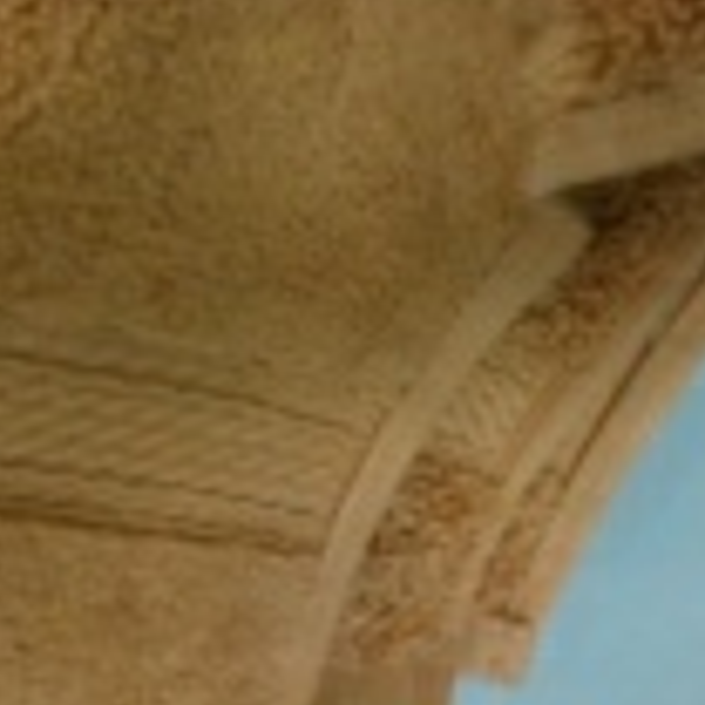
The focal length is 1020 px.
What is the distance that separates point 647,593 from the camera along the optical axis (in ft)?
0.668

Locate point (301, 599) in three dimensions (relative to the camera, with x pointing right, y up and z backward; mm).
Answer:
(-8, -39, -162)

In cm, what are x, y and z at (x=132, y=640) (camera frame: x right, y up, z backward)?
(-3.3, -4.3, -15.3)

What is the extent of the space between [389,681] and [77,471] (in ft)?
0.238

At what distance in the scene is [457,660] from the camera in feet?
0.608

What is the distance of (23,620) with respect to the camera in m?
0.147

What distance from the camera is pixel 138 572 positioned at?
150 mm

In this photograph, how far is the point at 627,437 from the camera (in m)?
0.173

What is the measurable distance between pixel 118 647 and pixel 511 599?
0.071 meters

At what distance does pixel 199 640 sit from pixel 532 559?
6.1 cm

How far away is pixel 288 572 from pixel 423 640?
3.6 cm

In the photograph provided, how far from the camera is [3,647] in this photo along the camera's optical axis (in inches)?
5.79

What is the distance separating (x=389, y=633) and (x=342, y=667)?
10 mm

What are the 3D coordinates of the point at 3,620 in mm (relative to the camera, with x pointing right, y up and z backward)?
(-48, -37, -146)

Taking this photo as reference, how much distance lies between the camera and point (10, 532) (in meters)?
0.141

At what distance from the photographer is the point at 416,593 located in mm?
178

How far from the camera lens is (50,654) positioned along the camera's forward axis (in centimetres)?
15.0

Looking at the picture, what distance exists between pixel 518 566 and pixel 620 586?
0.106 feet
